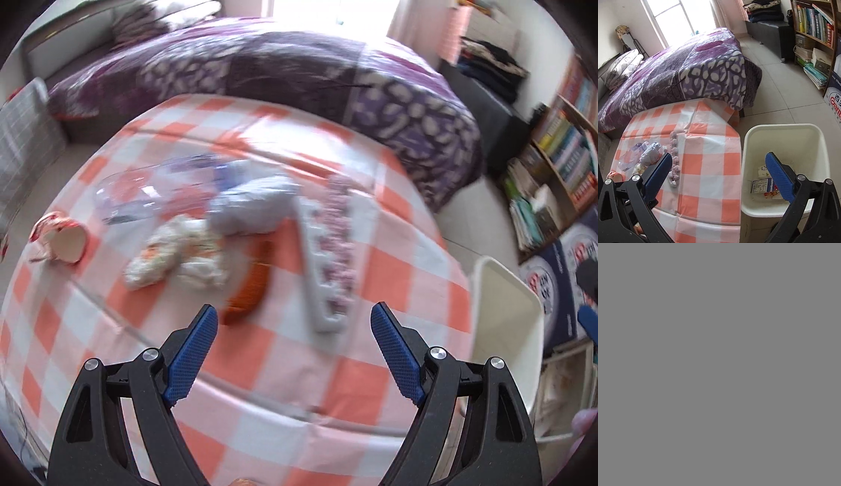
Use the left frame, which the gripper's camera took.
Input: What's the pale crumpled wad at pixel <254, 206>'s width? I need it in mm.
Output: Looks like 50 mm.
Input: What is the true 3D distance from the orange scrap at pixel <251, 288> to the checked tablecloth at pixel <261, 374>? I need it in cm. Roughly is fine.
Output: Just about 7 cm.
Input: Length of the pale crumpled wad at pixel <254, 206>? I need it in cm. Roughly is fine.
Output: Estimated 8 cm.
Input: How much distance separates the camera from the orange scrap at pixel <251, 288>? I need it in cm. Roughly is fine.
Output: 18 cm from the camera.
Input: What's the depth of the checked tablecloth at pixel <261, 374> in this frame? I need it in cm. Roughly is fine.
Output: Roughly 17 cm from the viewpoint.
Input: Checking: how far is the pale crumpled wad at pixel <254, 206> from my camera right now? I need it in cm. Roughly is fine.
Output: Close to 19 cm.
